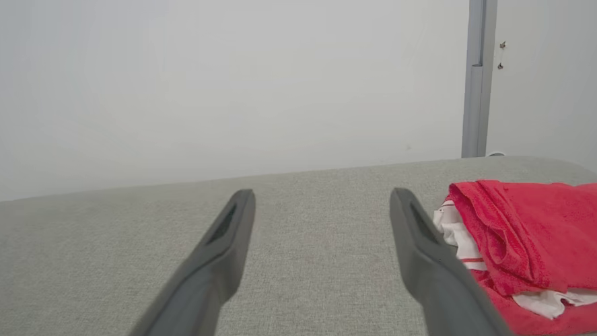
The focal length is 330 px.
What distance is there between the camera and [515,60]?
605 millimetres

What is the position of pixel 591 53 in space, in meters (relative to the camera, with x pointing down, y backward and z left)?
(-0.221, -0.588, -0.570)

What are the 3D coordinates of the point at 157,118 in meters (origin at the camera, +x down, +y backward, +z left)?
(-0.100, -0.669, 0.282)

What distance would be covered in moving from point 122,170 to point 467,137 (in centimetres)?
73.0

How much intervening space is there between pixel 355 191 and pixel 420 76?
312mm

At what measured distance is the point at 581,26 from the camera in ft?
1.860

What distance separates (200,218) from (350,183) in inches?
7.53

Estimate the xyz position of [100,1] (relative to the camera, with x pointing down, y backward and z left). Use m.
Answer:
(-0.294, -0.567, 0.350)

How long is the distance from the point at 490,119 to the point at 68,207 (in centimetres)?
77.2

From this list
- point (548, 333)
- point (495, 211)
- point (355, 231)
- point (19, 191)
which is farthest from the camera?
point (19, 191)

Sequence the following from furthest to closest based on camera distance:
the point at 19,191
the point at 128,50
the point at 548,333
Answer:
the point at 19,191, the point at 128,50, the point at 548,333

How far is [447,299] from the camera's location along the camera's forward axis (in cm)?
6.9

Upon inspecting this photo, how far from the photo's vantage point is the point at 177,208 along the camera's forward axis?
44.1 centimetres

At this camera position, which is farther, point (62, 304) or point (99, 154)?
point (99, 154)

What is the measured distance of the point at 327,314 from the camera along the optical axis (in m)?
0.266

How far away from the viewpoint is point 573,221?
25.8cm

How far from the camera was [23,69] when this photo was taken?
634 mm

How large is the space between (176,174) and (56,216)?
0.260 metres

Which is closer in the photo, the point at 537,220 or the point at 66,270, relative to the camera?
the point at 537,220

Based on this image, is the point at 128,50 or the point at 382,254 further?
the point at 128,50

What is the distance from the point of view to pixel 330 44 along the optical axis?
0.581 metres

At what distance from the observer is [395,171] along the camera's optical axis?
452 millimetres

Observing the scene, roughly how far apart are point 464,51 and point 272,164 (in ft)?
1.410
